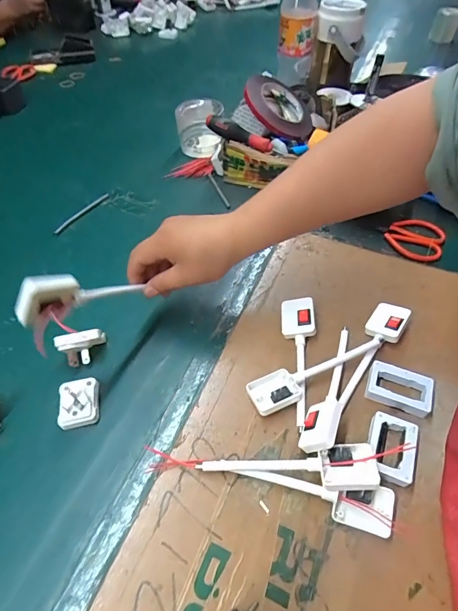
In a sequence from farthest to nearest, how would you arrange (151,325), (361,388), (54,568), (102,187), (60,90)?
(60,90)
(102,187)
(151,325)
(361,388)
(54,568)

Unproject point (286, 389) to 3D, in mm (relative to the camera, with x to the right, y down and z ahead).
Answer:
(58, 84, 377)

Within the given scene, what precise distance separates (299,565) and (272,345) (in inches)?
8.17

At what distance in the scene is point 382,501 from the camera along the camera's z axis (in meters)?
0.318

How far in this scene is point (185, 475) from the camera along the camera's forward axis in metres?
0.346

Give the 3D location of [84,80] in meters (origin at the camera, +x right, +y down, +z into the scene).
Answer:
(-0.335, -0.521, 0.867)

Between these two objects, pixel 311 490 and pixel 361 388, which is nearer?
pixel 311 490

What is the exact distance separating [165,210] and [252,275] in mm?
189

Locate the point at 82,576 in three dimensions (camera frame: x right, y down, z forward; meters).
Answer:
(-0.119, 0.219, 0.303)

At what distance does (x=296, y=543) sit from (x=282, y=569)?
0.074 ft

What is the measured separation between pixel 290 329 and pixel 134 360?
0.181 m

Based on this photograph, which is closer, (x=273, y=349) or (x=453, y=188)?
(x=453, y=188)

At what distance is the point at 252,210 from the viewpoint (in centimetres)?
36.8

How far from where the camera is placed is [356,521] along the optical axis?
312mm

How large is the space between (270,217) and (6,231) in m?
0.425

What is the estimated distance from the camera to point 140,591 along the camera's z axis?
0.293m

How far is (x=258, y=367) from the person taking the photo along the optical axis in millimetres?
409

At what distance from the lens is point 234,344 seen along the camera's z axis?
0.430 m

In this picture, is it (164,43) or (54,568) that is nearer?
(54,568)

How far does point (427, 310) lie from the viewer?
1.478 feet

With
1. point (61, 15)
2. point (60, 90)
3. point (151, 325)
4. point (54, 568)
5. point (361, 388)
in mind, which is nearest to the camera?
point (54, 568)

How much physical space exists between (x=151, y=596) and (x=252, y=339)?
0.825 feet

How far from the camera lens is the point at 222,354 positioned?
1.388 ft
